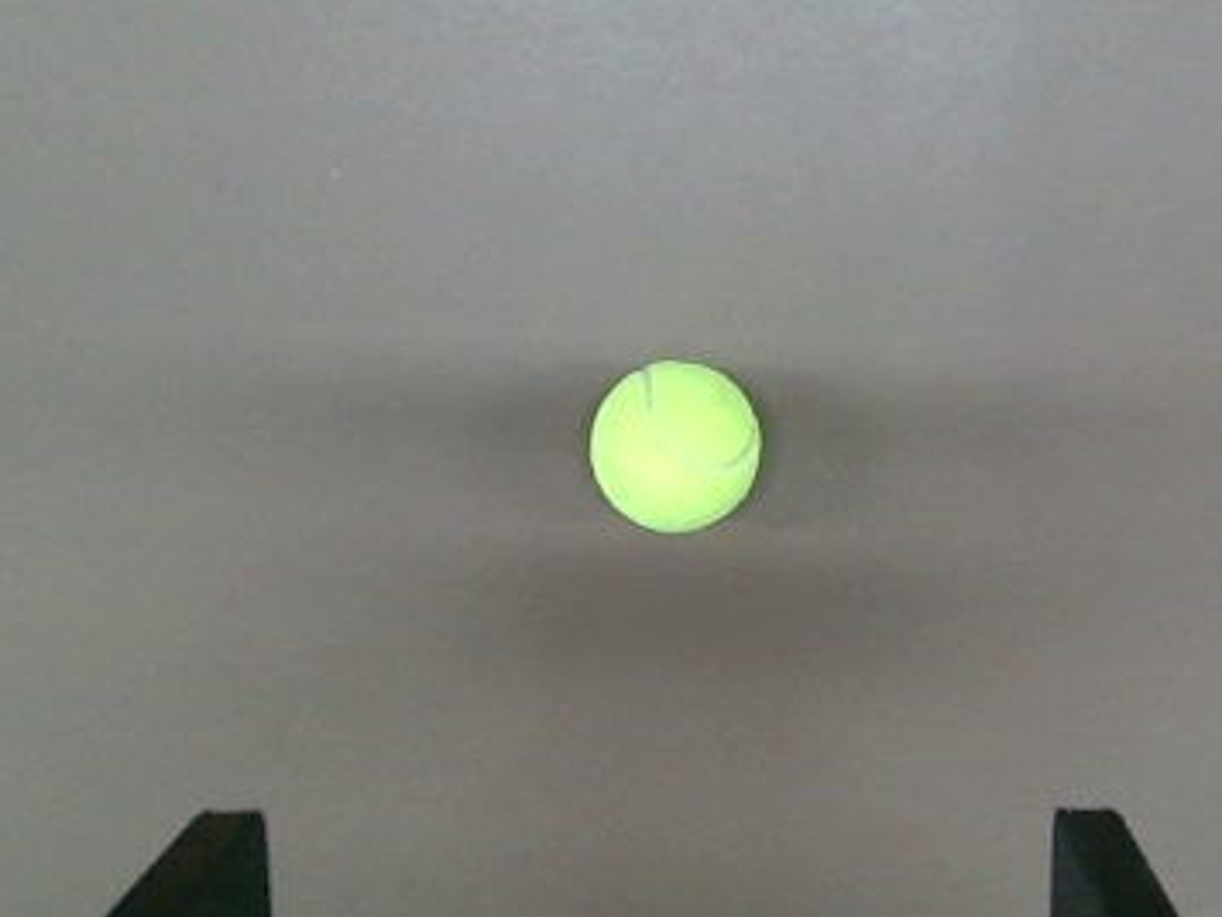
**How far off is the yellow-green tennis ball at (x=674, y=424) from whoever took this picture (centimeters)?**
Roughly 46.4 cm.

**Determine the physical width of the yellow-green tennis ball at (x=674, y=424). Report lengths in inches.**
Best guess: 2.3 in.

